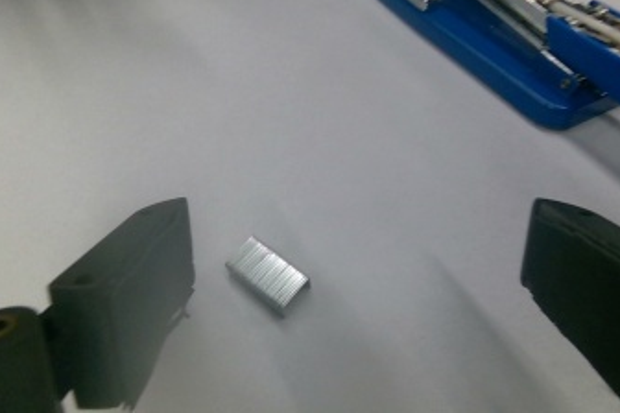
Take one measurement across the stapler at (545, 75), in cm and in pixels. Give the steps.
True size ≈ 4.7 cm
Edge pixels: (529, 116), (575, 1)
Apparent size = sqrt((575 - 529)^2 + (116 - 1)^2) = 124 px
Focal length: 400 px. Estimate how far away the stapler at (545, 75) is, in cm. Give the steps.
Depth = focal length * true size / apparent size = 400 * 4.7 / 124 = 15.2 cm
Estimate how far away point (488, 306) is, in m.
0.120
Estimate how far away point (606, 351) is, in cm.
6.9
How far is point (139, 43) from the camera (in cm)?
20.8
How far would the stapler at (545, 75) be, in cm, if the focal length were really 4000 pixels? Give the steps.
Depth = focal length * true size / apparent size = 4000 * 4.7 / 124 = 151.6 cm
